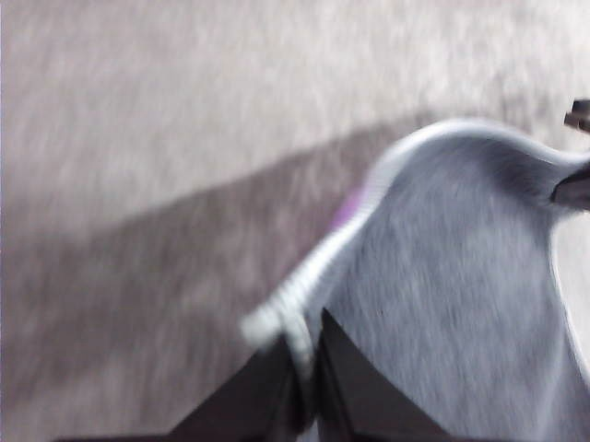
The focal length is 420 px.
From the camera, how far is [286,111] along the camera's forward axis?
142mm

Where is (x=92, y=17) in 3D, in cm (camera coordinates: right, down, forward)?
(-5.4, -5.1, 10.5)

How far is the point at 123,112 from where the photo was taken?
4.25 inches

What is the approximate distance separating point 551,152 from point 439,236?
0.130 metres

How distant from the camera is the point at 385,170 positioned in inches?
6.76

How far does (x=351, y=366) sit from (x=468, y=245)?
13.3 cm

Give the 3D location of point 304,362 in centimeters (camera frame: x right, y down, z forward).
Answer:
(-0.1, 3.4, 9.9)

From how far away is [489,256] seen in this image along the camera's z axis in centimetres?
21.2

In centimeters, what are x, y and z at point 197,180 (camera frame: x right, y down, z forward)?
(-3.1, -1.1, 11.9)

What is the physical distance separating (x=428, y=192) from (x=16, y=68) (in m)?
0.153

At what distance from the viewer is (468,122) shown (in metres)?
0.214

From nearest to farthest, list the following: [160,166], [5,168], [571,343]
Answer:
1. [5,168]
2. [160,166]
3. [571,343]

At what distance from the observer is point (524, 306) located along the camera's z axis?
0.746 ft

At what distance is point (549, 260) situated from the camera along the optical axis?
0.833 feet

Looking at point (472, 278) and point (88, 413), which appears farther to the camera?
point (472, 278)

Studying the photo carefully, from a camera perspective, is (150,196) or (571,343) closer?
(150,196)

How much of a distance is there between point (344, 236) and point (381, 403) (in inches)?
3.26

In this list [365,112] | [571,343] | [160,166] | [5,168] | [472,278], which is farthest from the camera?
[571,343]

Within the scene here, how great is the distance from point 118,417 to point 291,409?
0.045 metres

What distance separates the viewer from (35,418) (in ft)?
0.300

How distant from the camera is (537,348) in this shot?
231 mm

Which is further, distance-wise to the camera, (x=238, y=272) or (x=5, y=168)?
(x=238, y=272)

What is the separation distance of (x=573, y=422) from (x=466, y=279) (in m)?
0.131
